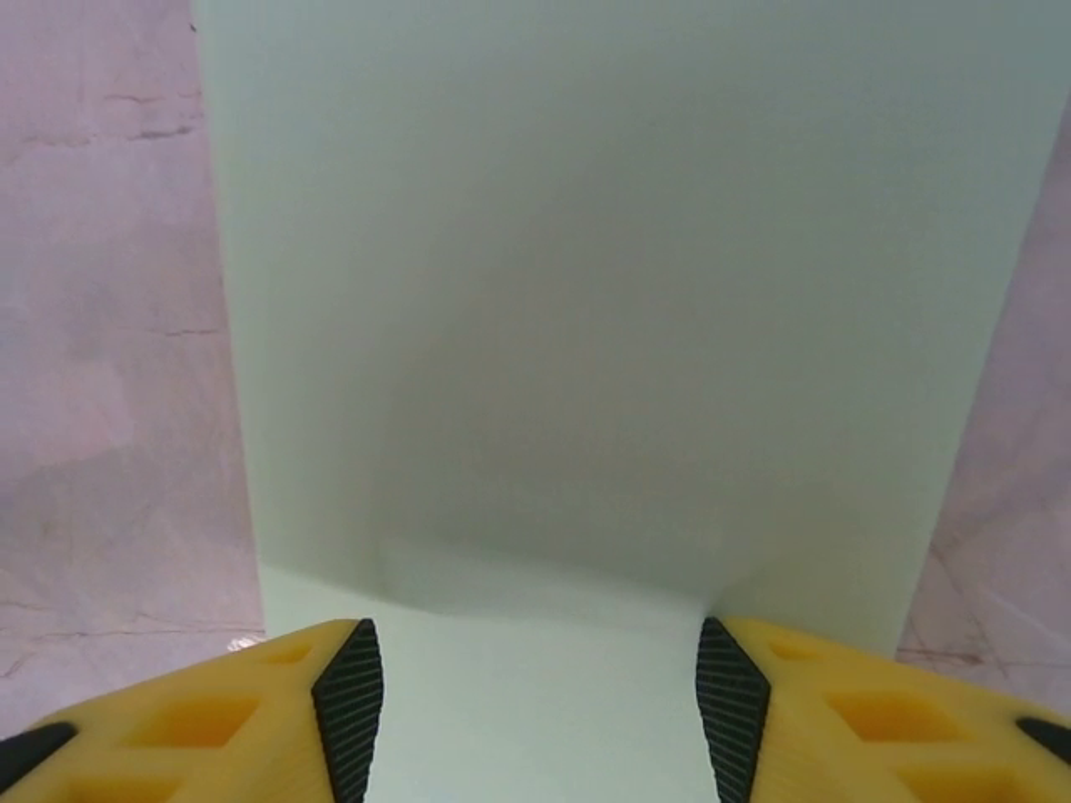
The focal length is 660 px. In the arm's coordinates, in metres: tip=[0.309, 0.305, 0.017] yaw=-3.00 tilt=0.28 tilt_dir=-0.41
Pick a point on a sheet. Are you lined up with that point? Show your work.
Sheet: at (603, 301)
Spot straight below the gripper: (547, 626)
Offset right in the picture ≈ 0.008 m
Offset up in the picture ≈ 0.048 m
Picture right, in the arm's axes = (cos(yaw), sin(yaw)) = (cos(-3.00), sin(-3.00)) = (-0.990, -0.141)
Picture up, in the arm's axes = (-sin(yaw), cos(yaw)) = (0.141, -0.990)
Move = offset right × picture right + offset up × picture up = 0.008 × (-0.990, -0.141) + 0.048 × (0.141, -0.990) = (-0.001, -0.049) m
New position = tip + move = (0.309, 0.305) + (-0.001, -0.049) = (0.308, 0.256) m
Length of the move = √((-0.001)² + (-0.049)²) = 0.049 m
Lined up (within 0.02 m)? 0.049 ≥ 0.02, so no
